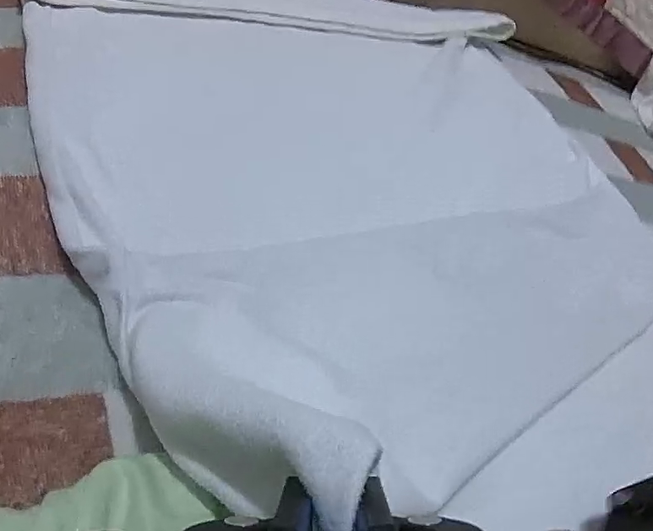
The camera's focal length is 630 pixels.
Q: Which of these is closer to the viewer: the point at [427, 50] or the white garment @ [323, 204]?
A: The white garment @ [323, 204]
Q: Which of these is closer to the viewer: the point at [485, 374] or the point at [236, 136]?
A: The point at [485, 374]
Q: Which of these is closer to the viewer: the point at [468, 227] or the point at [83, 185]?
A: The point at [83, 185]
Q: Along the viewing direction, how far away is the point at [369, 230], in millimetres? Roughly is fine.
A: 375 mm
Q: Estimate, in the real 3D scene, the distance from the point at [427, 50] to the white garment @ [323, 204]. Report lengths in millimetres. Roughly is fine.
A: 307 mm
Q: For this image, determine the depth of the point at [158, 61]. Report lengths in millimetres. Roughly is fine.
A: 417 mm
